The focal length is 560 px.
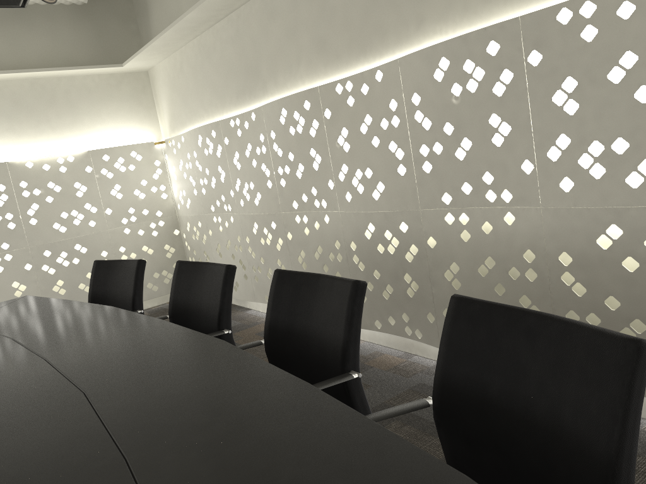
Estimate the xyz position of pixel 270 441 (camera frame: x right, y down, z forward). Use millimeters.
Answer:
(-81, 311, 872)

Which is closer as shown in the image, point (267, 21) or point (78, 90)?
point (267, 21)

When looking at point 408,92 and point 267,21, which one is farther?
point 267,21

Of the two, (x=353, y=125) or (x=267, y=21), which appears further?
(x=267, y=21)

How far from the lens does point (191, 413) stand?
1024 millimetres

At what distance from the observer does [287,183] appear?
10.9ft

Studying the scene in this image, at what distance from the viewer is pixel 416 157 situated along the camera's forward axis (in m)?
2.41

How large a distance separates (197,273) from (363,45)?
1323mm

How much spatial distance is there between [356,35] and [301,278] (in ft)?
4.92

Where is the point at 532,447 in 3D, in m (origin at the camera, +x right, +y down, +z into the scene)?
(0.34, 0.34, 0.92)

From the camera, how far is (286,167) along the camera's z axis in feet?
11.2

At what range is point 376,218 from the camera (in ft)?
8.80

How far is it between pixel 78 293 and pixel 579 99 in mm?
3954

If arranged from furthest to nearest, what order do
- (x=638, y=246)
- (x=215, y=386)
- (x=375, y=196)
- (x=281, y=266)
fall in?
(x=281, y=266), (x=375, y=196), (x=638, y=246), (x=215, y=386)

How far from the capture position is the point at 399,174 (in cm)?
251

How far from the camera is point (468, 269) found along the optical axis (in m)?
2.32

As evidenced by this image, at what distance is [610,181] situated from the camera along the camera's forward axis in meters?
1.73

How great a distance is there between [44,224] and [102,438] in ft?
12.4

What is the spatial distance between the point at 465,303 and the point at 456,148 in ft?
4.13

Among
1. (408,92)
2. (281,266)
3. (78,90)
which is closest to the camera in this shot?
(408,92)

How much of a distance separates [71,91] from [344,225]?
2.89 metres

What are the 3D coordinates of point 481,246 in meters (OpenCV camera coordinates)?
(0.64, 0.02, 2.25)

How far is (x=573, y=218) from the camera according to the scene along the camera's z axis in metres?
1.87
